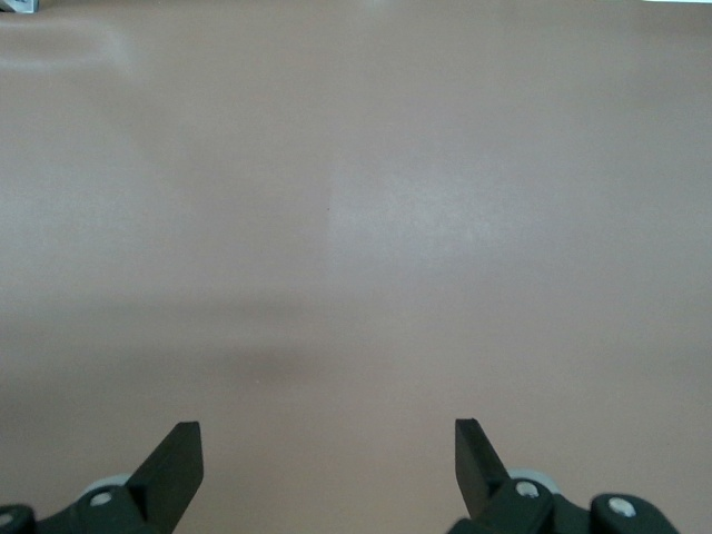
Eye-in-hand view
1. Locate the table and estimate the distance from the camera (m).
column 328, row 451, 0.619 metres
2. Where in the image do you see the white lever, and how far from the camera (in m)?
I can't find the white lever in this picture.
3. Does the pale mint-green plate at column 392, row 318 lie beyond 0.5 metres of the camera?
I don't see any pale mint-green plate in this image.
